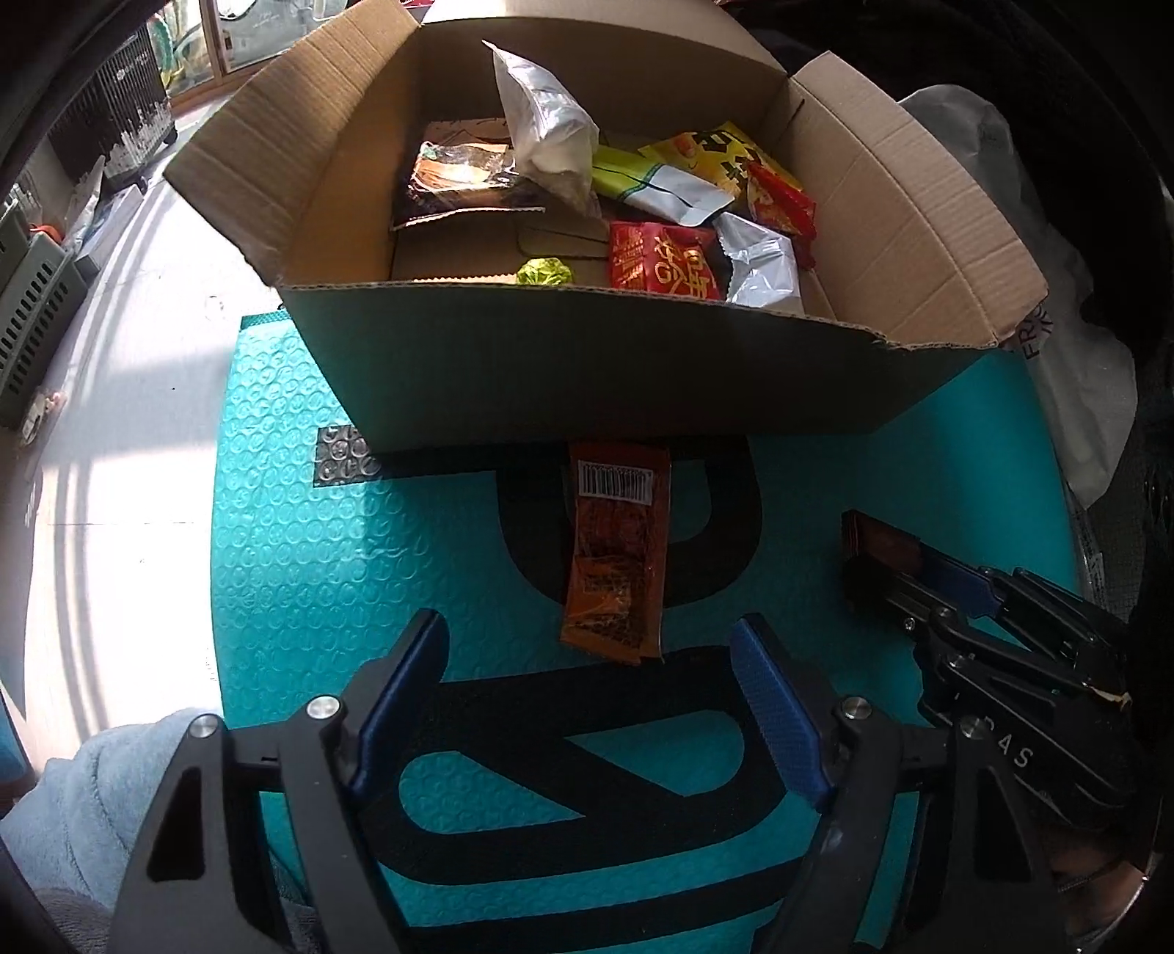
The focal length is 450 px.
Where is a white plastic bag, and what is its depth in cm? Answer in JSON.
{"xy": [552, 130], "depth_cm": 14.3}
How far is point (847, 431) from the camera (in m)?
0.18
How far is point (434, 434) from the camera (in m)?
0.14
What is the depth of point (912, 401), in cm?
15.5
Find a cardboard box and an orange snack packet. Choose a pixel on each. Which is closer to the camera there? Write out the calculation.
Cardboard box: at (295, 170), depth ≈ 6.9 cm
Orange snack packet: at (613, 607), depth ≈ 14.1 cm
Comparison: 6.9 < 14.1
Answer: cardboard box
